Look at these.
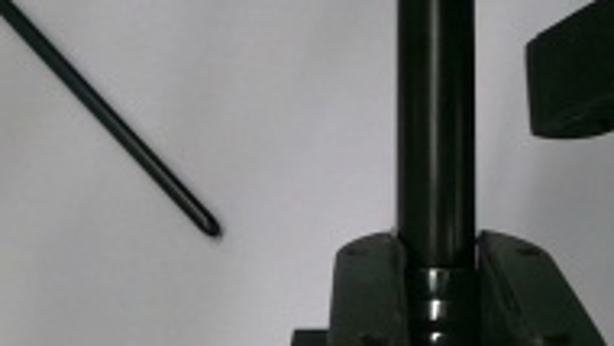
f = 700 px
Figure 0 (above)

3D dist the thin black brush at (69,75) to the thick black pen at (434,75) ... 17cm
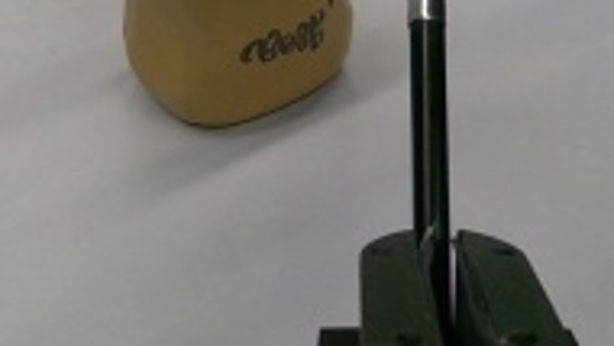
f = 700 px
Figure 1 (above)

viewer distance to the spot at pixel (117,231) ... 24cm
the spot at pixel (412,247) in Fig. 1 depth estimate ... 9cm
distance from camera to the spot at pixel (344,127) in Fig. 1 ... 27cm
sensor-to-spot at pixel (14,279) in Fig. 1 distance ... 22cm
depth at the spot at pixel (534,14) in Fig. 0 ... 23cm
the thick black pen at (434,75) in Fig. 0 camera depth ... 9cm
